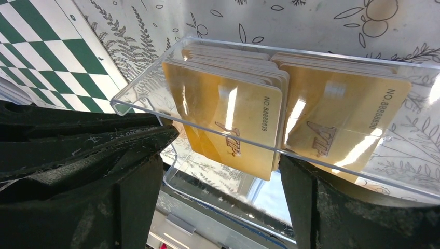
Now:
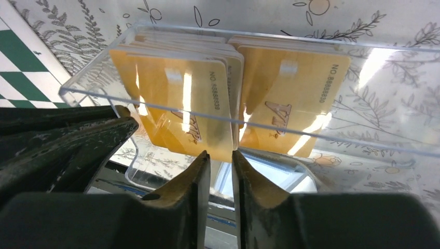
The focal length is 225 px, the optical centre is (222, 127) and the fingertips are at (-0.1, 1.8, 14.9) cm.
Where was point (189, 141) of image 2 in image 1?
[227, 153]
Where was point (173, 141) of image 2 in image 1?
[211, 150]
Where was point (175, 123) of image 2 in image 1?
[216, 134]
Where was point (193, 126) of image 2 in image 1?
[234, 141]
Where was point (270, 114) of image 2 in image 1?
[311, 134]
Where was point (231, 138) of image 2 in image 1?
[271, 158]
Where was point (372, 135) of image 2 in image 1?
[433, 170]
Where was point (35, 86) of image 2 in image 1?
[97, 86]
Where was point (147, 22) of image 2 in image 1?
[194, 36]
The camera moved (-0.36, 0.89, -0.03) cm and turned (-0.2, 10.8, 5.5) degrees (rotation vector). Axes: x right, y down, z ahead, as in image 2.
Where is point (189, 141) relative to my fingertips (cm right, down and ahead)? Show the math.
In image 1: (227, 153)
Lens distortion: small
Without the rotation = (227, 153) rotated by (0.2, -10.8, -5.5) degrees = (187, 154)
Disparity in y = 154 - 141 = 13 px
Pixels from centre = 154 - 127 = 27 px
Depth = (focal length * move down - pixels from centre * move ahead) / disparity = (225 * 0.89 - 27 * (-0.03)) / 13 = (200.25 - (-0.81)) / 13 = 201.06 / 13 = 15.5 cm
Right of the camera = (x - centre x) * depth / focal length = (189 - 222) * 15.5 / 225 = -2.3 cm
Down from the camera = (y - centre y) * depth / focal length = (141 - 127) * 15.5 / 225 = 1.0 cm
Offset = (right, down, depth) - fingertips = (-2.3, 1.0, 15.5) - (-0.1, 1.8, 14.9) = (-2.2, -0.8, 0.6) cm
Would closing now pinch that exact spot? maybe
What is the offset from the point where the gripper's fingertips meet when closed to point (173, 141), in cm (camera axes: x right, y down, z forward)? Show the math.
In image 1: (211, 150)
Lens distortion: small
Without the rotation = (211, 150) rotated by (0.2, -10.8, -5.5) degrees = (170, 153)
Disparity in y = 153 - 141 = 12 px
Pixels from centre = 153 - 127 = 26 px
Depth = (focal length * move down - pixels from centre * move ahead) / disparity = (225 * 0.89 - 26 * (-0.03)) / 12 = (200.25 - (-0.78)) / 12 = 201.03 / 12 = 16.8 cm
Right of the camera = (x - centre x) * depth / focal length = (173 - 222) * 16.8 / 225 = -3.7 cm
Down from the camera = (y - centre y) * depth / focal length = (141 - 127) * 16.8 / 225 = 1.0 cm
Offset = (right, down, depth) - fingertips = (-3.7, 1.0, 16.8) - (-0.1, 1.8, 14.9) = (-3.6, -0.8, 1.9) cm
Would closing now pinch that exact spot? no
